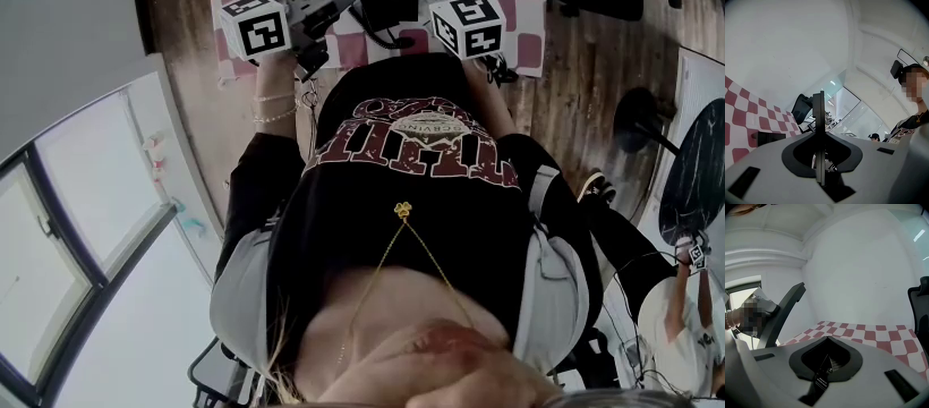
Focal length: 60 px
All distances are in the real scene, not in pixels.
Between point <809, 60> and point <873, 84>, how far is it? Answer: 8.5 ft
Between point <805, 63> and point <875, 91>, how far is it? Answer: 8.5 ft
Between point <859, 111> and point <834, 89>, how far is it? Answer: 3.9 ft
